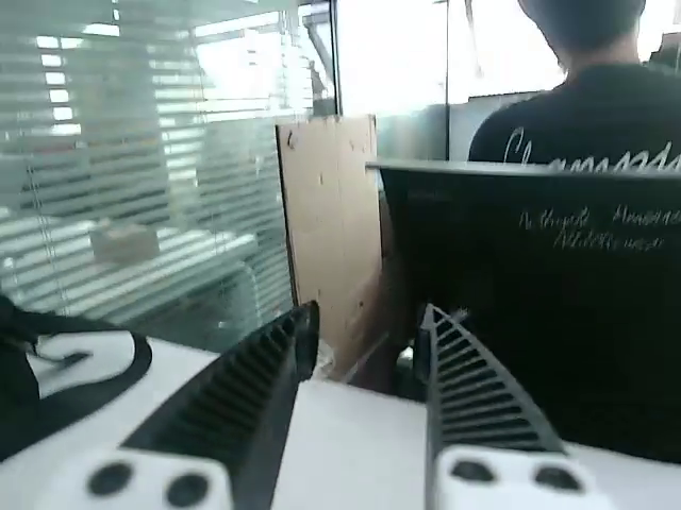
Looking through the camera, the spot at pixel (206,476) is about 0.073 m away.
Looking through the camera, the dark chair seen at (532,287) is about 0.517 m away.
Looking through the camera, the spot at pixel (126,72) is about 0.795 m away.
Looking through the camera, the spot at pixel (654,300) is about 0.462 m away.
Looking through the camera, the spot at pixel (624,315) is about 0.482 m away.
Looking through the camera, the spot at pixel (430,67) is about 1.735 m away.
